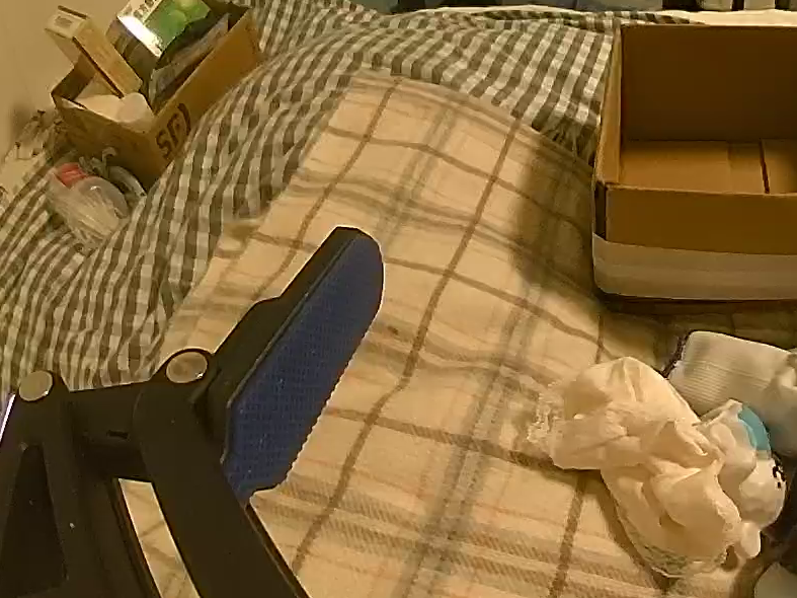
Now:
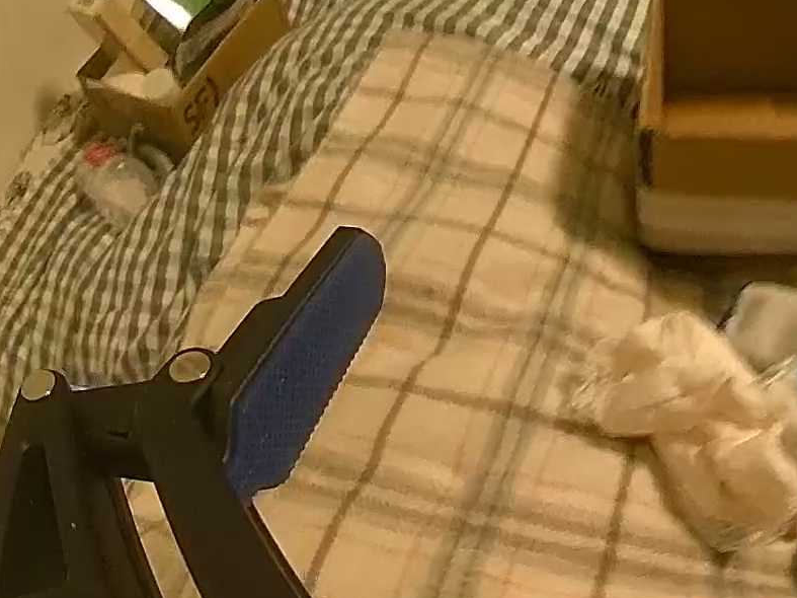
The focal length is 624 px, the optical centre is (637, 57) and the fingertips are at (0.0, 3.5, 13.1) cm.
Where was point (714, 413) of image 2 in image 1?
[658, 451]
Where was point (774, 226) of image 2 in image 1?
[722, 274]
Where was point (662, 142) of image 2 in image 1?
[616, 193]
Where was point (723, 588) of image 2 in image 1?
out of view
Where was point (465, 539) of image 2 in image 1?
[427, 561]
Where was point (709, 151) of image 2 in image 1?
[661, 202]
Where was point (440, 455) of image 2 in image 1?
[403, 483]
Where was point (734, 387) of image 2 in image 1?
[677, 428]
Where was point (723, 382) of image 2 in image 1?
[666, 424]
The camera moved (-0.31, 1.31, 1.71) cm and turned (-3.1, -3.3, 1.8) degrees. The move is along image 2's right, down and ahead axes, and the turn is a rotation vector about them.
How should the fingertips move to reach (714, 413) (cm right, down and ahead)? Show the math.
Same point in image 1: (658, 451)
Lens distortion: too large to triangulate
Depth ≈ 20.0 cm
Right of the camera ≈ 2.8 cm
Down from the camera ≈ 13.0 cm
Offset = (right, down, depth) − fingertips = (2.8, 13.0, 20.0) − (0.0, 3.5, 13.1) = (2.8, 9.5, 6.9) cm
Would closing now pinch that exact spot? no
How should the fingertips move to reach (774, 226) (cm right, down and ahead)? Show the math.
Same point in image 1: (722, 274)
Lens distortion: too large to triangulate
Depth ≈ 33.5 cm
Right of the camera ≈ 7.7 cm
Down from the camera ≈ 9.5 cm
Offset = (right, down, depth) − fingertips = (7.7, 9.5, 33.5) − (0.0, 3.5, 13.1) = (7.7, 6.0, 20.4) cm
Would closing now pinch that exact spot? no
